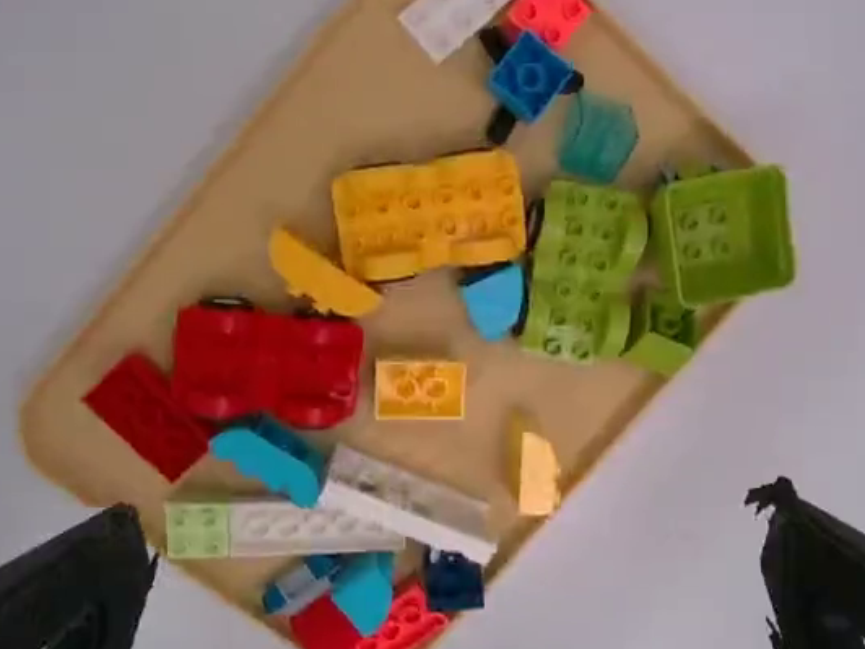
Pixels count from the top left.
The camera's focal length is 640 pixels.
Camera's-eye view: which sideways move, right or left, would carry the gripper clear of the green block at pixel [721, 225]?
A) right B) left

B

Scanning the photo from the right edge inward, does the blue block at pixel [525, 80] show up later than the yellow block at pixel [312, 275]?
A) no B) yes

A

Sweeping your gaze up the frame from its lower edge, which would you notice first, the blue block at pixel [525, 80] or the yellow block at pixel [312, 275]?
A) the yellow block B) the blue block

A

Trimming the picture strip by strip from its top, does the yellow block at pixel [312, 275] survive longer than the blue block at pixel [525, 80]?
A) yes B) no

A

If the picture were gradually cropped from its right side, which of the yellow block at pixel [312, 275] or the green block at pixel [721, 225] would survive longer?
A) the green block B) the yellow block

B

